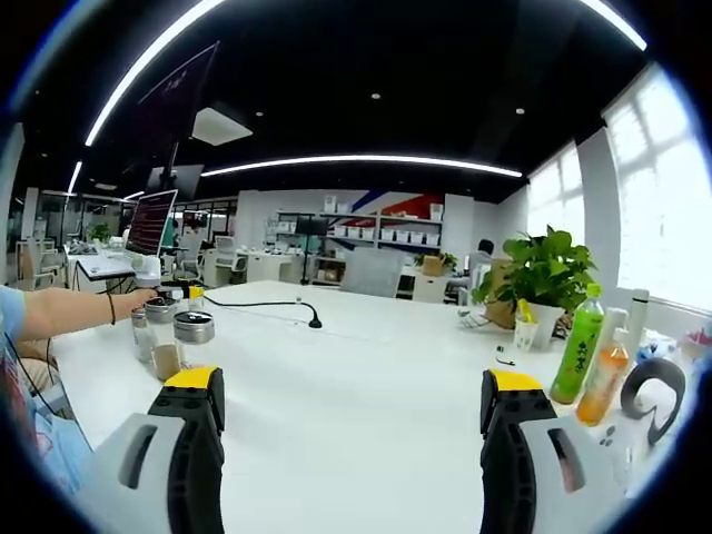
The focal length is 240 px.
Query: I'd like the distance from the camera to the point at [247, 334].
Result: 19.6 in
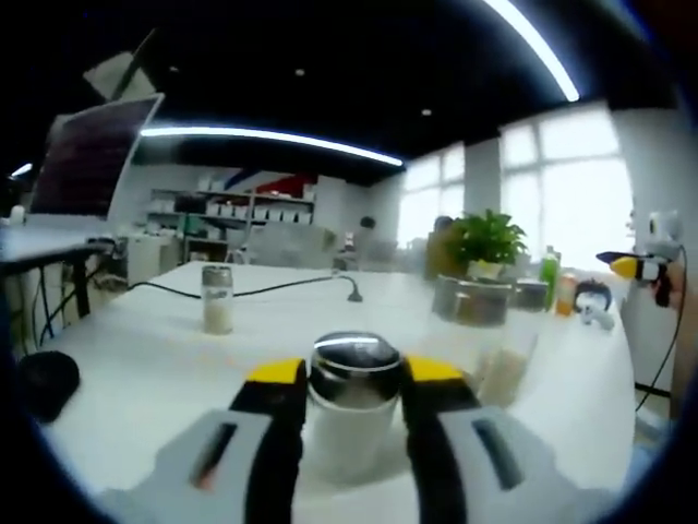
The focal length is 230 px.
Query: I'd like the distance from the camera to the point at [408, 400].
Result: 3.2 in
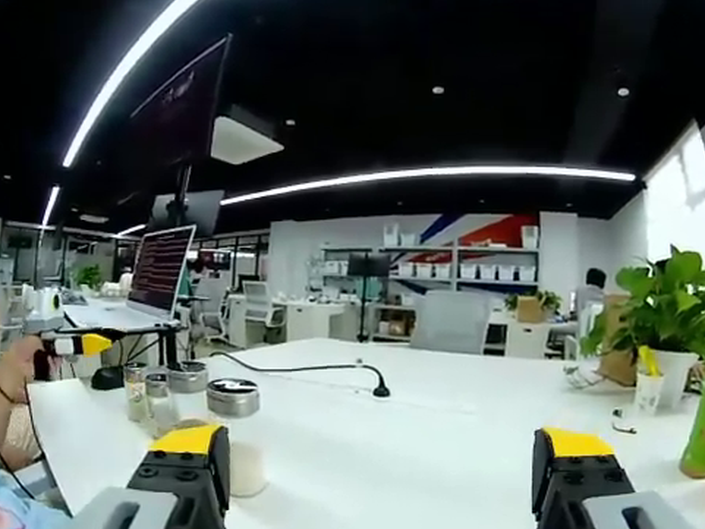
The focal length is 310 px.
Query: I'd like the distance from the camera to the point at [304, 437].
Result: 15.8 in
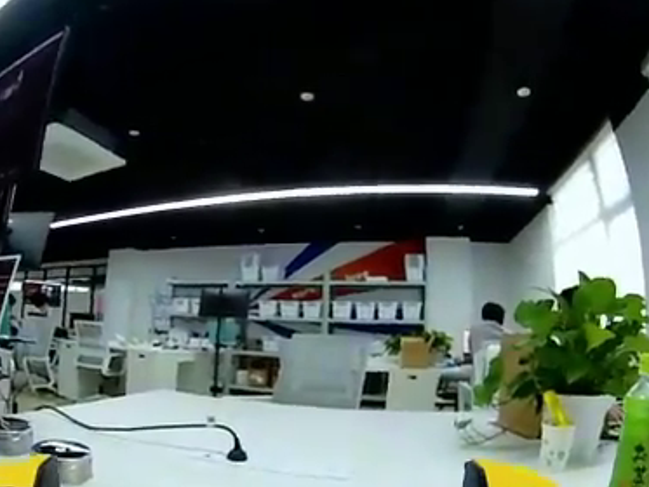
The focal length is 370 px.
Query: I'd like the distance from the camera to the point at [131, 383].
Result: 124.9 in
